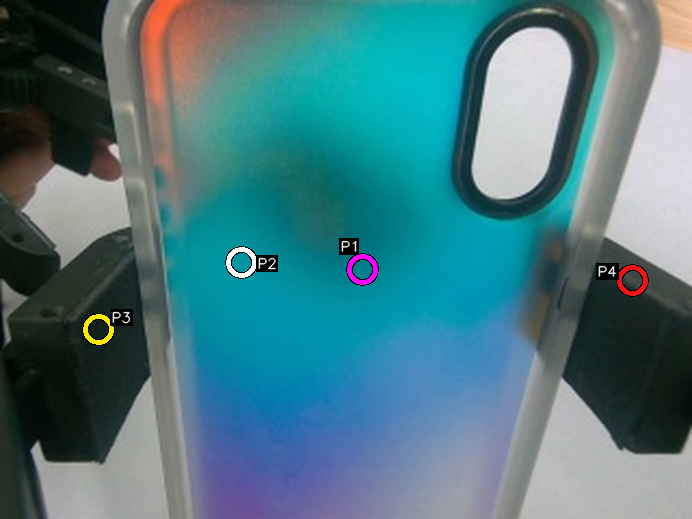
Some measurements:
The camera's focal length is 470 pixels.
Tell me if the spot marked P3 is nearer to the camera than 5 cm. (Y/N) N.
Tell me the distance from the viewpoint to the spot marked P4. The spot marked P4 sits about 8.1 cm away.
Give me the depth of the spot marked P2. I'd estimate 8.3 cm.
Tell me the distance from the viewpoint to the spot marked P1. About 8.4 cm.
